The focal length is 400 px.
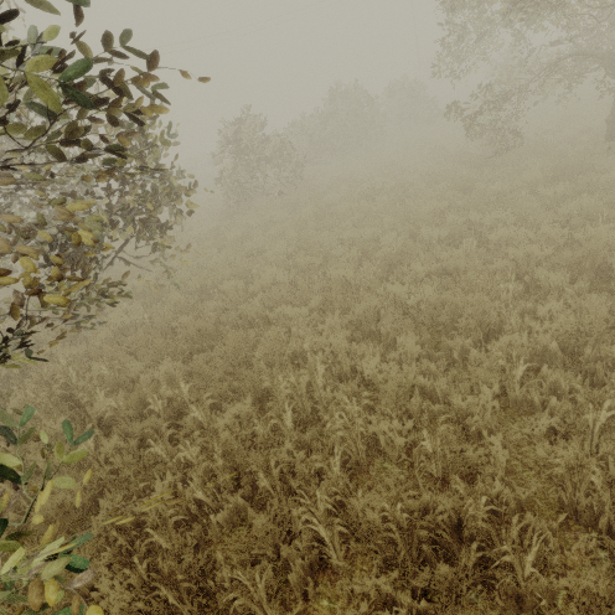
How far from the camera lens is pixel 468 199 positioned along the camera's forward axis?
1039cm

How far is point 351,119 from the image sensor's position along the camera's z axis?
21.7 m

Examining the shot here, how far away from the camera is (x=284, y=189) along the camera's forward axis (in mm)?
16645

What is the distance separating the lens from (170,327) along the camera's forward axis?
8.33 metres

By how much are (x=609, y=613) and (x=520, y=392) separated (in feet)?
7.09

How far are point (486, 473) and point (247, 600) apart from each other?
232 centimetres

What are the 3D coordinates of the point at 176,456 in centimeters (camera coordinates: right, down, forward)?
(-147, 167, 434)

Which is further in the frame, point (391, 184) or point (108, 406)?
point (391, 184)

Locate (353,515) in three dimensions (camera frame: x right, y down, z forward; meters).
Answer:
(0.37, 1.70, 3.22)

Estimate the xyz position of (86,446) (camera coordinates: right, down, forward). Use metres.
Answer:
(-2.91, 1.82, 5.01)

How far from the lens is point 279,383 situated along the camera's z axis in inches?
201

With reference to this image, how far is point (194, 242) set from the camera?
46.2 ft

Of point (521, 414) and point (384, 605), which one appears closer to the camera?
point (384, 605)

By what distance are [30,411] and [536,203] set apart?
971 cm

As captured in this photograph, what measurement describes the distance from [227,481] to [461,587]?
2487mm

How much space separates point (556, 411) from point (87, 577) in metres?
4.32

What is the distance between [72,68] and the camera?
5.46 ft

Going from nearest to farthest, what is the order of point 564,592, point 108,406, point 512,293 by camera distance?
point 564,592 < point 108,406 < point 512,293

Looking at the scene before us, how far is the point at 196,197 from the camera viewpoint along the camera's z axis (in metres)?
22.8

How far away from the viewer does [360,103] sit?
876 inches

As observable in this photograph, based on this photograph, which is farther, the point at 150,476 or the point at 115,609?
the point at 150,476

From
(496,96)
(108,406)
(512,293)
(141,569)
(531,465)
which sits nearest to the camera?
(141,569)

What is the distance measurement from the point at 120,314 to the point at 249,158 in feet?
31.9
